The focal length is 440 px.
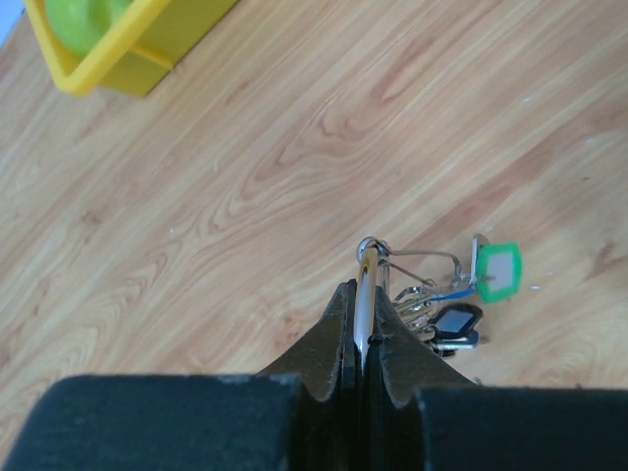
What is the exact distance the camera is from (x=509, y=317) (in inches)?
9.01

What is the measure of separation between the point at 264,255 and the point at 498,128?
17.5 cm

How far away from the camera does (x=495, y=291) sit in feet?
0.723

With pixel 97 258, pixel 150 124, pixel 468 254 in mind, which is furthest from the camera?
pixel 97 258

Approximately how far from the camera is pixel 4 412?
1.511ft

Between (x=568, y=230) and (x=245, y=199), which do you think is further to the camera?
(x=245, y=199)

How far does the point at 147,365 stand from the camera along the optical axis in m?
0.367

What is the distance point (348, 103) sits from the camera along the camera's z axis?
287mm

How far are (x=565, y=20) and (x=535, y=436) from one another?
10.34 inches

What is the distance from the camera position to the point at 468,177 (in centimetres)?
24.4

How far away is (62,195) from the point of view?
0.434 metres

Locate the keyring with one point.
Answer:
(366, 265)

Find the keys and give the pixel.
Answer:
(440, 321)

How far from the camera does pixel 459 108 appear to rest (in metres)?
0.249

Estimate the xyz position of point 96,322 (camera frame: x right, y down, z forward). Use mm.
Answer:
(-187, 76, 400)

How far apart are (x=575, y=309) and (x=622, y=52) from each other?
0.136 meters

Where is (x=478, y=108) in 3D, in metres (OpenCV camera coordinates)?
(0.095, -0.073, 0.244)

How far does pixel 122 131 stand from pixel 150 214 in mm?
82

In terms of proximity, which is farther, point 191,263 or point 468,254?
point 191,263
